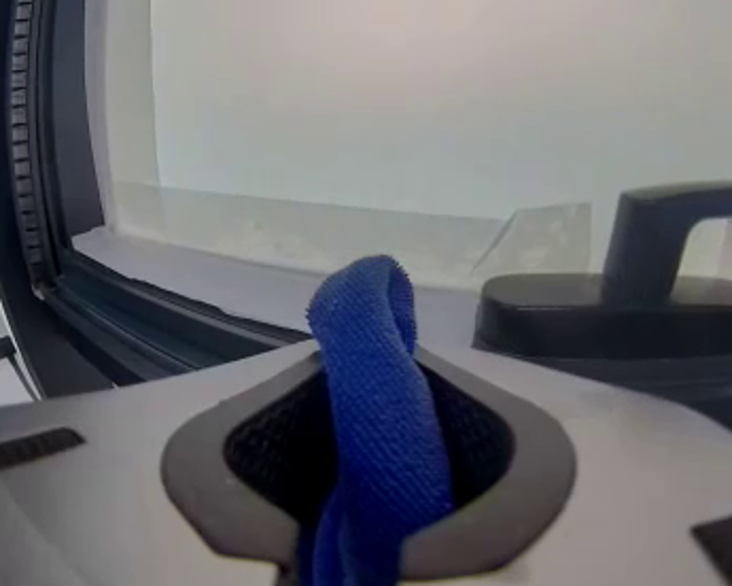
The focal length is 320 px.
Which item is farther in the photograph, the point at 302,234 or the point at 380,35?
the point at 302,234

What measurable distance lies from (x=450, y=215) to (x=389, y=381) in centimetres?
8.9

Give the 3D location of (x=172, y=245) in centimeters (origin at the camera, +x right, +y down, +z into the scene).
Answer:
(-15.3, -3.0, 23.3)

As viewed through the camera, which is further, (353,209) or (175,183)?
(175,183)

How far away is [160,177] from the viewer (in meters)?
0.21

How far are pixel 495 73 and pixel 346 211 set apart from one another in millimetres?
99

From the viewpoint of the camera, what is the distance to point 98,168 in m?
0.23

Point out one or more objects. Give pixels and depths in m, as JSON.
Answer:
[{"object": "cloth", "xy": [378, 429], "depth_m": 0.083}, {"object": "handle", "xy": [639, 249], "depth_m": 0.091}, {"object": "frame rail", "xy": [115, 313], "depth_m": 0.187}]

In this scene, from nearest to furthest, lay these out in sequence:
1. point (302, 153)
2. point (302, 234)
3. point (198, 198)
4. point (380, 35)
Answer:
point (380, 35) < point (302, 153) < point (302, 234) < point (198, 198)

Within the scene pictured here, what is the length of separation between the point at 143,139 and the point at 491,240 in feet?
0.85

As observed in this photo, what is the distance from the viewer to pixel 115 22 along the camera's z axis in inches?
6.61

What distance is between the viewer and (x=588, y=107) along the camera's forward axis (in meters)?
0.10

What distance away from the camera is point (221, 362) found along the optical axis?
15.1cm

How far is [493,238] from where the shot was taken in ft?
0.46

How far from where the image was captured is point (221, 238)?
8.25 inches

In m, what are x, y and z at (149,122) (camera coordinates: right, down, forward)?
(-0.169, -0.119, 0.194)

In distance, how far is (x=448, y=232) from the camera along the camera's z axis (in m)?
0.15

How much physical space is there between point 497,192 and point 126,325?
0.22 meters
